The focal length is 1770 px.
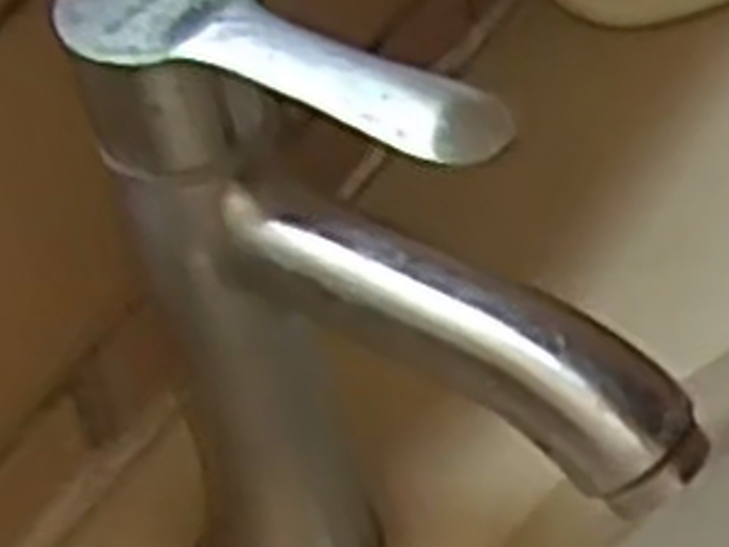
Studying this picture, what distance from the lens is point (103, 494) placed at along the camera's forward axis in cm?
46.9

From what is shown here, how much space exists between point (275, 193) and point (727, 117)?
0.242 metres

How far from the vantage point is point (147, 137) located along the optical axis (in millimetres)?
335

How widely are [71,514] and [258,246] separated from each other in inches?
5.76

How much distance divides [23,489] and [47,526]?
0.045 feet

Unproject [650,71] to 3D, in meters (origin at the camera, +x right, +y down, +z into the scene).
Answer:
(0.095, -0.067, 0.581)

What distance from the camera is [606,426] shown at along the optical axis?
0.322 metres

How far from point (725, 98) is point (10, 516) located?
0.256 m

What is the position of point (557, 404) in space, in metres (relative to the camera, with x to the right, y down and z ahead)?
(0.036, 0.024, 0.326)

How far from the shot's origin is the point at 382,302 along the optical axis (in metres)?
0.339

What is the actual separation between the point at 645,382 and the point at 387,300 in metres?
0.052

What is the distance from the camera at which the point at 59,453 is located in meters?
0.459

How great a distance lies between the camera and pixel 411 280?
1.105 feet

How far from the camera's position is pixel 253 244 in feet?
1.139

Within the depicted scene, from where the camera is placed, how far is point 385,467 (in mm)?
459

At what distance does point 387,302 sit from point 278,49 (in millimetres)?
54

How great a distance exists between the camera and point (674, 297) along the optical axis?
49.1cm

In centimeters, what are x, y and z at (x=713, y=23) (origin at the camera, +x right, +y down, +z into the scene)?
(11.5, -8.3, 57.7)
